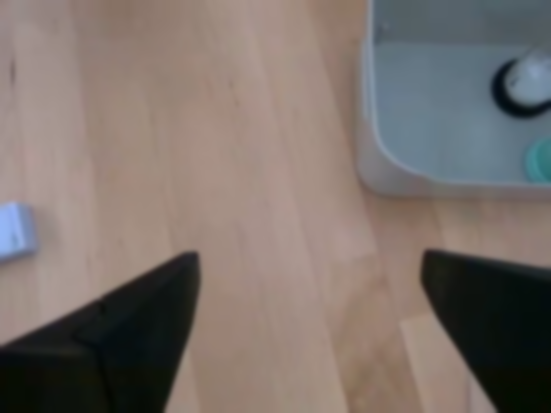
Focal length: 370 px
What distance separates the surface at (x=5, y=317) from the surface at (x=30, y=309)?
1.7 centimeters

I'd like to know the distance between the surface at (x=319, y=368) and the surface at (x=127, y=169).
19.4 centimeters

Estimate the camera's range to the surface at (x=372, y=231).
26.4 centimeters

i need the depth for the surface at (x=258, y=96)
28.6 centimeters

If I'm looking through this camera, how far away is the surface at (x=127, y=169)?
27.5 centimeters

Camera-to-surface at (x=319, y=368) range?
24.5 centimeters

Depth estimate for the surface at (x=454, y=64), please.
28.7 centimeters

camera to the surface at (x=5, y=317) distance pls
25.4 centimeters

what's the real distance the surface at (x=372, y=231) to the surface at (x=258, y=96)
13.1 centimeters

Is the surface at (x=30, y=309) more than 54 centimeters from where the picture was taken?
no

